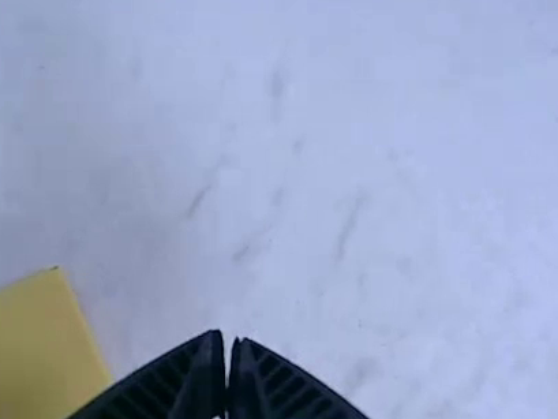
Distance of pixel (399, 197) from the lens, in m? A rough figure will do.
0.22 m
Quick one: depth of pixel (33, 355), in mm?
181 mm
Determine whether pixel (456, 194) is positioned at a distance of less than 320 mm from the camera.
yes
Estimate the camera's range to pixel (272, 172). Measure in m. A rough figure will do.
0.22 m
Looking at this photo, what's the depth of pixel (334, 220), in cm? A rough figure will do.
21 cm
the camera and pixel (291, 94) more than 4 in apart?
yes
